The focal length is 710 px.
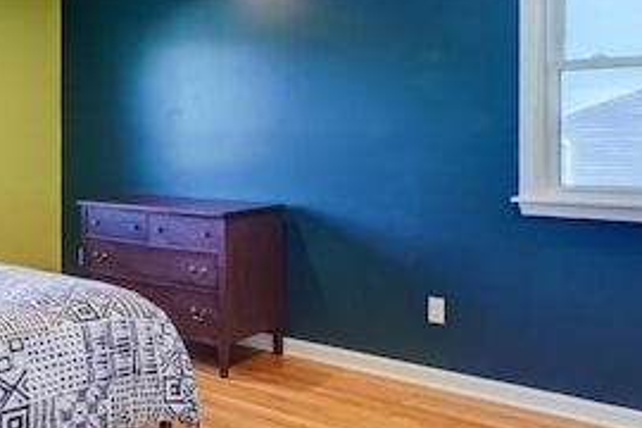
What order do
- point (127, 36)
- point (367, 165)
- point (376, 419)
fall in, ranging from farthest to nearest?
point (127, 36)
point (367, 165)
point (376, 419)

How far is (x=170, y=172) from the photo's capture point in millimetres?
4274

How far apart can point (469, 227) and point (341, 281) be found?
28.5 inches

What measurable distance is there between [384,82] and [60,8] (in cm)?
248

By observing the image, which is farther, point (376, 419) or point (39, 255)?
point (39, 255)

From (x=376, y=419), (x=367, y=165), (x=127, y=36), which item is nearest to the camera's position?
(x=376, y=419)

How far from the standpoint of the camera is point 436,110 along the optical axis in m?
3.43

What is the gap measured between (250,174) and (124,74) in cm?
116

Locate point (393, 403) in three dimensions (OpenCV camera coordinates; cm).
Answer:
(29, 83, 328)

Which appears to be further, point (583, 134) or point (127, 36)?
point (127, 36)

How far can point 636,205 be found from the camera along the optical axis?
9.88 feet

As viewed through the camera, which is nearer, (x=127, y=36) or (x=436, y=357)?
(x=436, y=357)

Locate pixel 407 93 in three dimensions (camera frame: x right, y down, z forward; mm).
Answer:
(383, -574, 3490)

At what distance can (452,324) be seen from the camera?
3475mm

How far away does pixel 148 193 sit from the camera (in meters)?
4.34

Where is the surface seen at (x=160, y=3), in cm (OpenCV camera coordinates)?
(-99, -129, 419)

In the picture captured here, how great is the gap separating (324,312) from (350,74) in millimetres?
1237

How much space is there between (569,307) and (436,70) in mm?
1172

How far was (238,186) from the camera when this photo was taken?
4031 millimetres

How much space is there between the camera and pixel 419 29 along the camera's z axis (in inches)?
135

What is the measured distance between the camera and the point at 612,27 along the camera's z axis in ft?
10.1

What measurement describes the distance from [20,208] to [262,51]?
1961 millimetres

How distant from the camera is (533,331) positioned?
3300 millimetres
